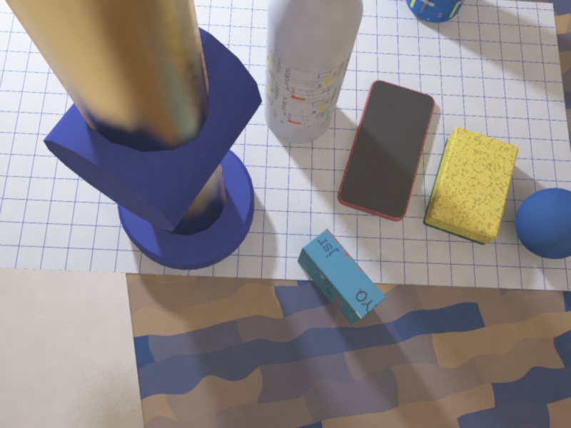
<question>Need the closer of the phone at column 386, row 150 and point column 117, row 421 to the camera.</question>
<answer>The phone at column 386, row 150.</answer>
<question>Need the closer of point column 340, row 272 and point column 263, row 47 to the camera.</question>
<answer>Point column 340, row 272.</answer>
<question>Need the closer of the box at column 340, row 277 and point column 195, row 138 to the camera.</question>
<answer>Point column 195, row 138.</answer>
